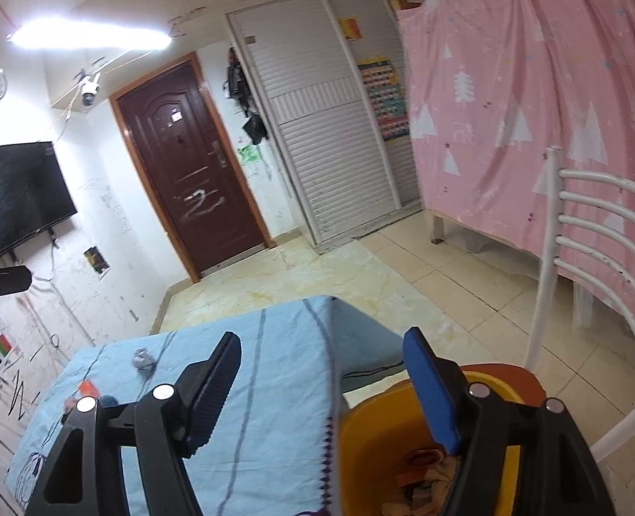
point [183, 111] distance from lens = 209 cm
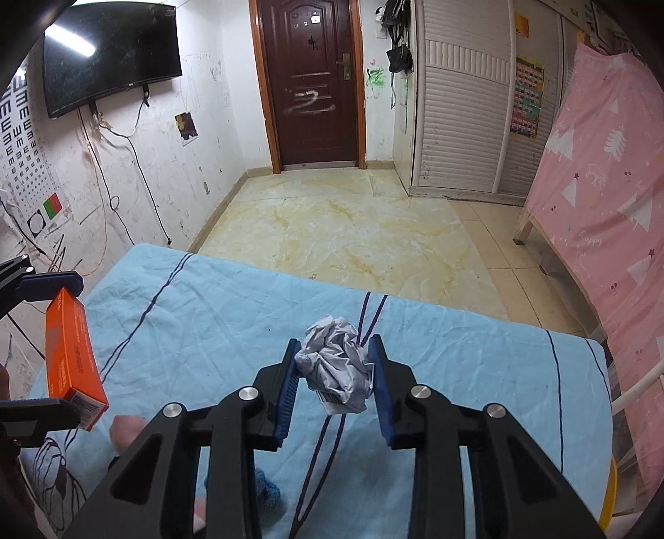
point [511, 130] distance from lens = 133 cm
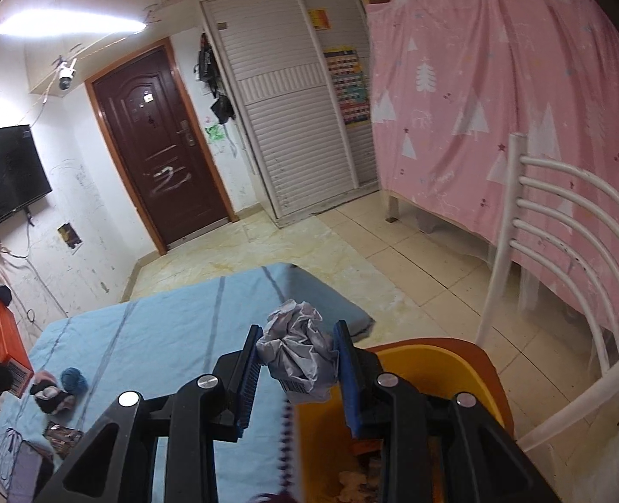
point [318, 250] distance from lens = 175 cm
